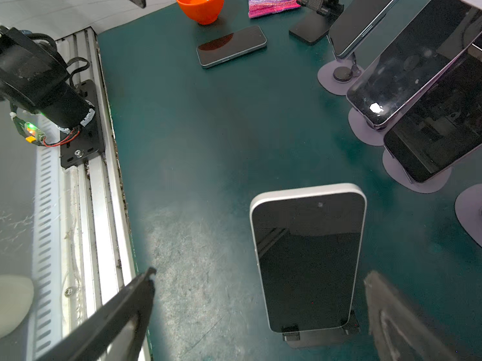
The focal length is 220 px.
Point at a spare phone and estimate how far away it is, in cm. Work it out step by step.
Location: (231, 45)
Endpoints: (198, 58), (264, 34)
Size in the image = sqrt((264 - 198)**2 + (58 - 34)**2) = 70 px
True size ~ 14.9 cm
Depth = focal length * true size / size in the image = 220 * 14.9 / 70 = 46.8 cm
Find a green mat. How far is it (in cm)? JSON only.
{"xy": [206, 142], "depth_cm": 37.0}
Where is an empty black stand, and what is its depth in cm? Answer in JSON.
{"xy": [310, 32], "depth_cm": 46.1}
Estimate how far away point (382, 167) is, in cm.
31.3
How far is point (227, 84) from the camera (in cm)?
42.9
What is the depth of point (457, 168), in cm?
29.9
